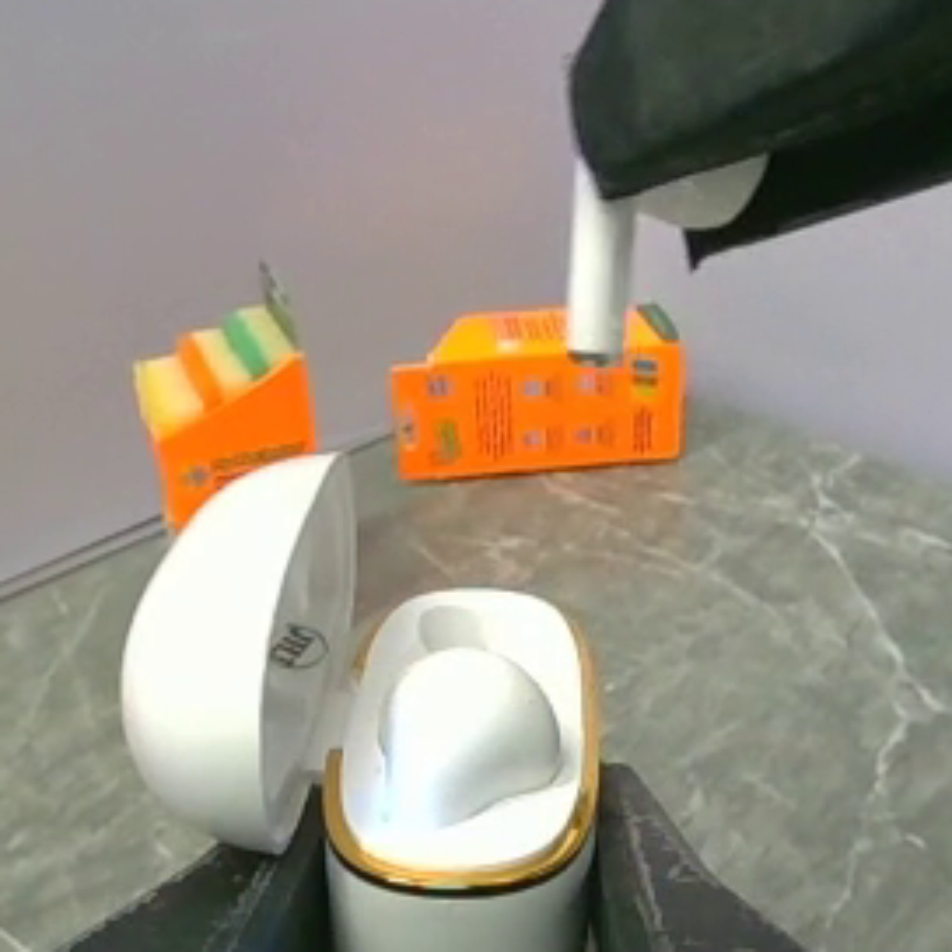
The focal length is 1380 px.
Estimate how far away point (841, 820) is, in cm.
52.7
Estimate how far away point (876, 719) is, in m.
0.580
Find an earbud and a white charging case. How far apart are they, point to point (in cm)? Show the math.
Earbud: at (474, 740), depth ≈ 10.9 cm
White charging case: at (253, 705), depth ≈ 10.3 cm
Difference in the image plane ≈ 1.7 cm
Depth difference = 10.9 − 10.3 = 0.6 cm
Straight-line distance = √(difference in the image plane² + depth difference²) = √(1.7² + 0.6²) = 1.8 cm
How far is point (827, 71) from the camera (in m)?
0.113
